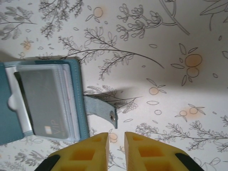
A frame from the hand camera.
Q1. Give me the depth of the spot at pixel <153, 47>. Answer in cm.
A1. About 12.2 cm.

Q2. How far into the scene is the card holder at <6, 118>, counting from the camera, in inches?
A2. Maybe 6.9 in.

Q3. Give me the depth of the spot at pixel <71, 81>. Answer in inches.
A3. Close to 5.8 in.

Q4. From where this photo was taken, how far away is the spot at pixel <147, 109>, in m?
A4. Close to 0.141 m.

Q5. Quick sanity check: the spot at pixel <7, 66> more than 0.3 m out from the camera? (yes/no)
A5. no

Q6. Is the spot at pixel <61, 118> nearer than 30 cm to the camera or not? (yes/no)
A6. yes

